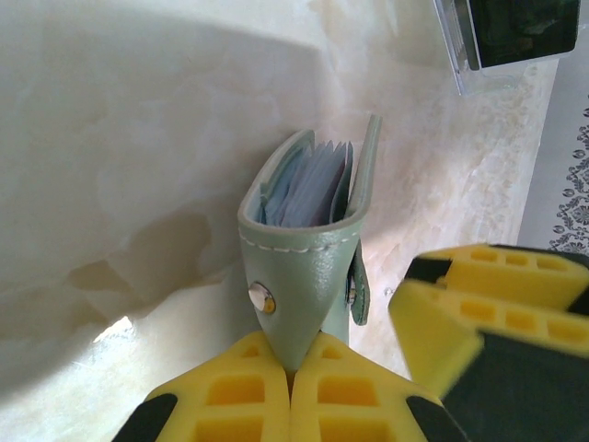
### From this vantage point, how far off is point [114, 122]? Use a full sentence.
The depth at point [114, 122] is 0.083m.

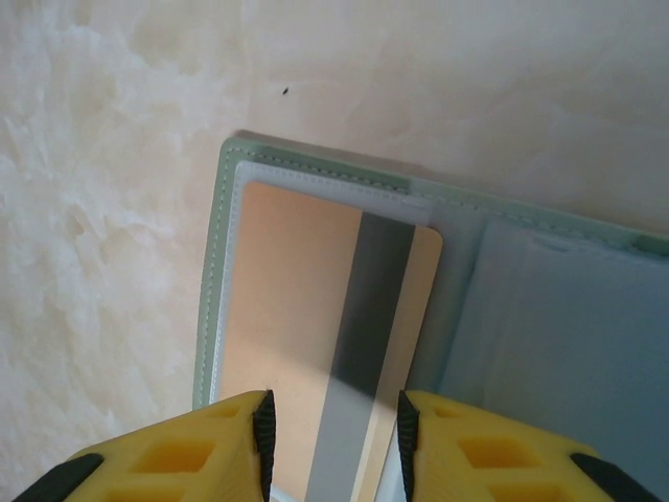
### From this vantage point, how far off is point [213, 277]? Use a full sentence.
The depth at point [213, 277] is 0.133m.

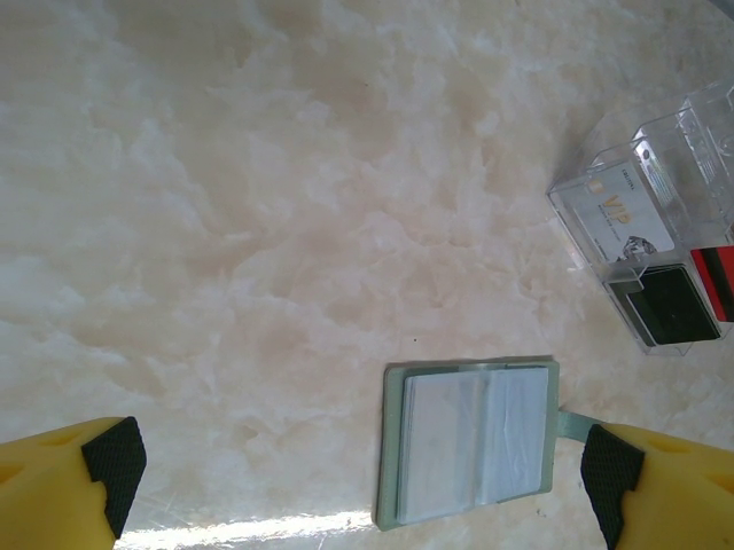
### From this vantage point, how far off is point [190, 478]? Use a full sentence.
The depth at point [190, 478] is 0.234m.

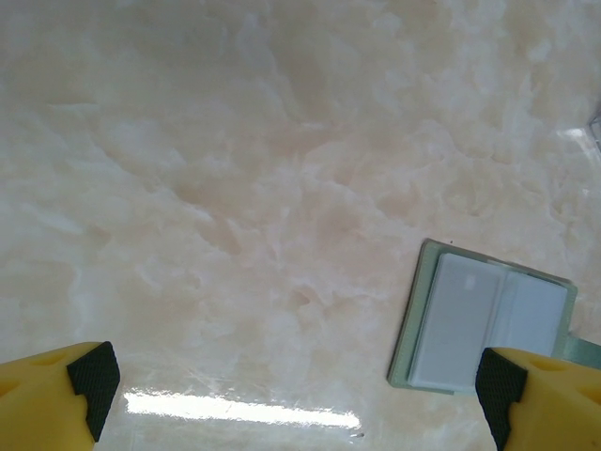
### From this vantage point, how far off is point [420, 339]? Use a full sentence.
The depth at point [420, 339] is 0.258m.

